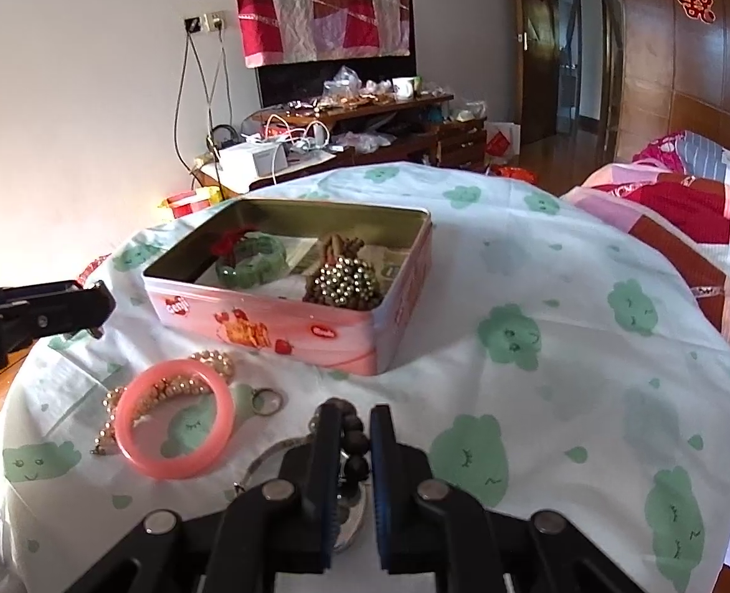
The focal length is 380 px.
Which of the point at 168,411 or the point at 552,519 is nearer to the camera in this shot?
the point at 552,519

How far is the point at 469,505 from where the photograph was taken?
6.8 cm

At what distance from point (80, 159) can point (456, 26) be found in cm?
218.5

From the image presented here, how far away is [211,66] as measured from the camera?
1.235 metres

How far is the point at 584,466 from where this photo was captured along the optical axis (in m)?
0.158

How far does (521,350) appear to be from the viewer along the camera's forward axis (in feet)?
0.758

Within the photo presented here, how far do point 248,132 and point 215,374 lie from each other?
1.525 metres

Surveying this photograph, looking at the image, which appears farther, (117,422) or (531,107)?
(531,107)

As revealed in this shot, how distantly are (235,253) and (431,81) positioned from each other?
213.1cm

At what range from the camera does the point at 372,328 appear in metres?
0.206

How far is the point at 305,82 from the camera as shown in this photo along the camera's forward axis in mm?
1429

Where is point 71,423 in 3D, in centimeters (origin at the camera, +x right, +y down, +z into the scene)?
(-19.2, 8.0, 18.5)

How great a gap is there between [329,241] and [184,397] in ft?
0.576

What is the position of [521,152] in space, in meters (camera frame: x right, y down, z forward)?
(1.262, -1.170, 2.737)

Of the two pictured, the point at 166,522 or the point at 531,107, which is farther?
the point at 531,107

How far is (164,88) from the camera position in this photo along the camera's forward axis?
116.5 centimetres

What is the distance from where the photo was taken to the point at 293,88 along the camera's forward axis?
1406 millimetres

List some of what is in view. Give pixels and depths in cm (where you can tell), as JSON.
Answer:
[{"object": "dark wooden bead bracelet", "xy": [355, 437]}, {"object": "pearl bracelet", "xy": [212, 359]}, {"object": "pink tin", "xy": [268, 331], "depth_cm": 23.4}, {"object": "pink bangle", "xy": [169, 465]}, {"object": "green bangle", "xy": [250, 263]}]
